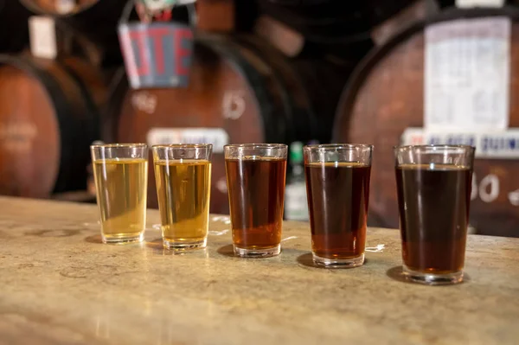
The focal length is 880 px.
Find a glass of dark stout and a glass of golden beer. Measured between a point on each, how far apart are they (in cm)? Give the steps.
Glass of dark stout: at (434, 209), depth: about 64.5 cm
Glass of golden beer: at (183, 194), depth: about 76.4 cm
Gap in the image plane: about 19.5 cm
Depth gap = 76.4 - 64.5 = 11.9 cm
Distance = sqrt(gap in the image plane^2 + depth gap^2) = sqrt(19.5^2 + 11.9^2) = 22.8 cm
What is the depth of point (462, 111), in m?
1.071
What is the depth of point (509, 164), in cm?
105.1
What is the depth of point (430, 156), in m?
0.649
